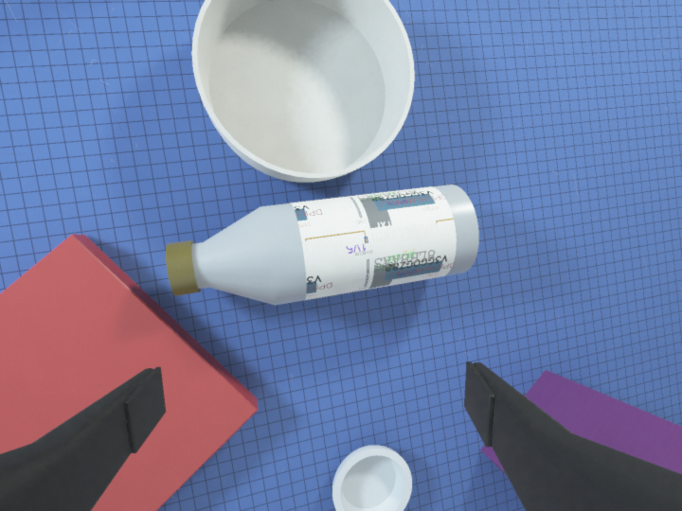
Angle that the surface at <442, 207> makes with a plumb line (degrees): 60 degrees
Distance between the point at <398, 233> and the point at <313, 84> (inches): 4.7 inches
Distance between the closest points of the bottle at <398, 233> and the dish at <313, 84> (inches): 0.5 inches
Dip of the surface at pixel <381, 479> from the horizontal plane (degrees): 0 degrees
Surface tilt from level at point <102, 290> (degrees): 0 degrees
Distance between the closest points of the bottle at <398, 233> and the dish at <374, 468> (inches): 4.4 inches
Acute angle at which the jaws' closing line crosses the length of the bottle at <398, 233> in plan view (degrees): 7 degrees
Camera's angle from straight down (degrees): 13 degrees
